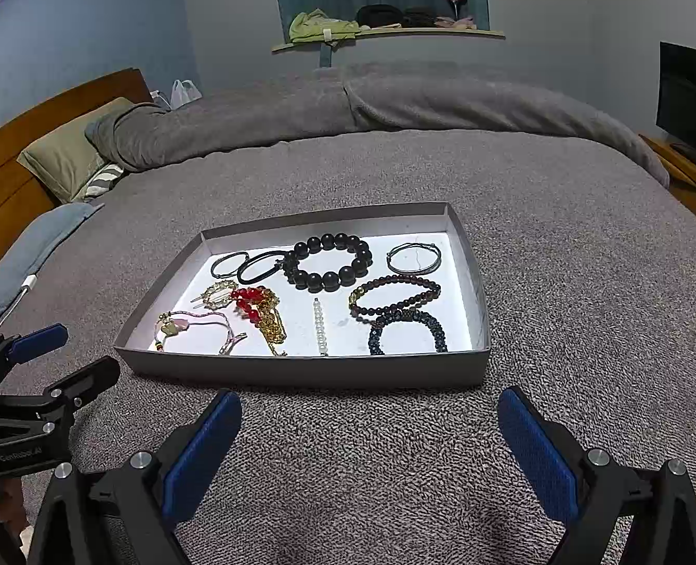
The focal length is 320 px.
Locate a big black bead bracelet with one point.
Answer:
(329,262)

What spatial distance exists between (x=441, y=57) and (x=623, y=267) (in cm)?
220.0

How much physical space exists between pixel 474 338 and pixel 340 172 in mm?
396

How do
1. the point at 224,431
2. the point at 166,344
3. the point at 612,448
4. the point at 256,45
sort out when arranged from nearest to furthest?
the point at 224,431 < the point at 612,448 < the point at 166,344 < the point at 256,45

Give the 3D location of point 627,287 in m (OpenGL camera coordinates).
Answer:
(0.252, 0.000, -0.209)

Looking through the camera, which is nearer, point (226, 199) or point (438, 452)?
point (438, 452)

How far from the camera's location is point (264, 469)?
166mm

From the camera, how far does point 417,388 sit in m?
0.190

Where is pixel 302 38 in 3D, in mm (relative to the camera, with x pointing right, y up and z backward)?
(-346, 1724, -1751)

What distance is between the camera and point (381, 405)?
18.7 cm

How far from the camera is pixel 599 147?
1.684ft

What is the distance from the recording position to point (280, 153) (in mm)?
688

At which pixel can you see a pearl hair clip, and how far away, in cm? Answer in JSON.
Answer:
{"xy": [320, 327], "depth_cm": 25.0}

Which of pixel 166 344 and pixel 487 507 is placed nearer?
pixel 487 507

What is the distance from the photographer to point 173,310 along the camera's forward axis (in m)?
0.304

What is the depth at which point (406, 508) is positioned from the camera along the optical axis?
0.143m

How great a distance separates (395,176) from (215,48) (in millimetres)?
2449

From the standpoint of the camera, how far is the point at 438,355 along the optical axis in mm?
168

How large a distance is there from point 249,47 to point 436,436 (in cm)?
264.7
